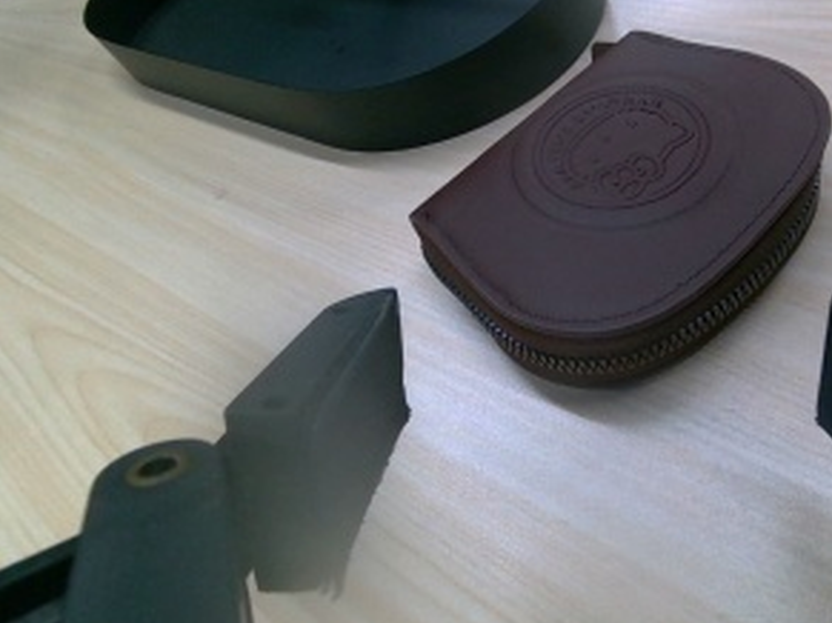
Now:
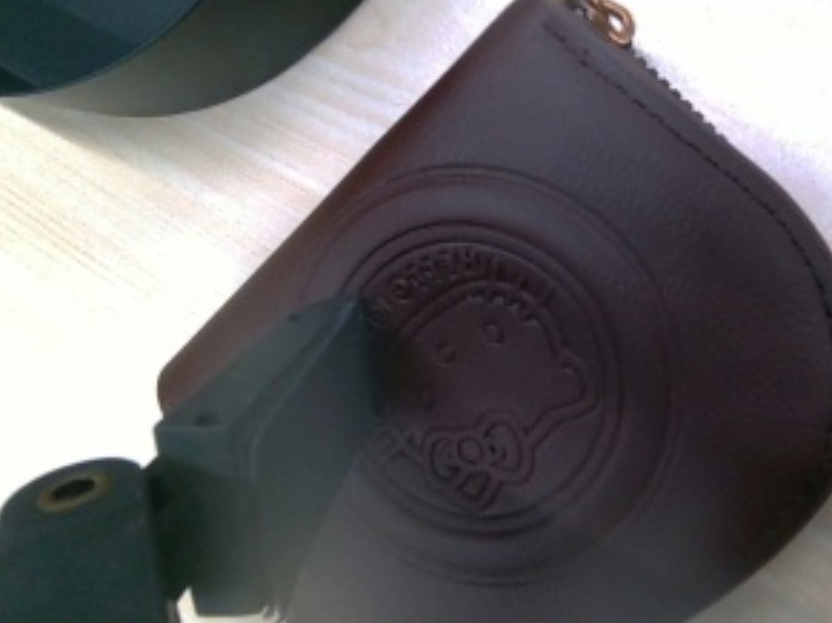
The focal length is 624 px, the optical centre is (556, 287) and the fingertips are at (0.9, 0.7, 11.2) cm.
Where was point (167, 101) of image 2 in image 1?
[426, 129]
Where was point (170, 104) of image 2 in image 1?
[426, 133]
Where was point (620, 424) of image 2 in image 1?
[711, 140]
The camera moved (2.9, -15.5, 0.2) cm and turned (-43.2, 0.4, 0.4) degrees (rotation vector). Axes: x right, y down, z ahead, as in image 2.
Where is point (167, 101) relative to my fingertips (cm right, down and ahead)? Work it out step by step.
Match in image 1: (426, 129)
Lens distortion: small
With the camera's turn undone = (426, 129) rotated by (43.2, -0.4, -0.4) degrees = (311, -688)
Shift in y = -688 − 101 = -789 px
Pixels from centre = -688 − 287 = -975 px
Depth = (focal length × move down − pixels from centre × move ahead) ÷ shift = (624 × (-15.5) − (-975) × 0.2) ÷ (-789) = (-9672 − (-195)) ÷ (-789) = -9477 ÷ (-789) = 12.0 cm
Right of the camera = (x − centre x) × depth ÷ focal length = (167 − 556) × 12.0 ÷ 624 = -7.5 cm
Down from the camera = (y − centre y) × depth ÷ focal length = (101 − 287) × 12.0 ÷ 624 = -3.6 cm
Offset = (right, down, depth) − fingertips = (-7.5, -3.6, 12.0) − (0.9, 0.7, 11.2) = (-8.4, -4.3, 0.8) cm
Would closing now pinch that exact spot? no
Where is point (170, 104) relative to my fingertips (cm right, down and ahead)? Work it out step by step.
Match in image 1: (426, 133)
Lens distortion: small
With the camera's turn undone = (426, 133) rotated by (43.2, -0.4, -0.4) degrees = (313, -676)
Shift in y = -676 − 104 = -780 px
Pixels from centre = -676 − 287 = -963 px
Depth = (focal length × move down − pixels from centre × move ahead) ÷ shift = (624 × (-15.5) − (-963) × 0.2) ÷ (-780) = (-9672 − (-192.6)) ÷ (-780) = -9479.4 ÷ (-780) = 12.2 cm
Right of the camera = (x − centre x) × depth ÷ focal length = (170 − 556) × 12.2 ÷ 624 = -7.5 cm
Down from the camera = (y − centre y) × depth ÷ focal length = (104 − 287) × 12.2 ÷ 624 = -3.6 cm
Offset = (right, down, depth) − fingertips = (-7.5, -3.6, 12.2) − (0.9, 0.7, 11.2) = (-8.4, -4.3, 1.0) cm
Would closing now pinch that exact spot? no
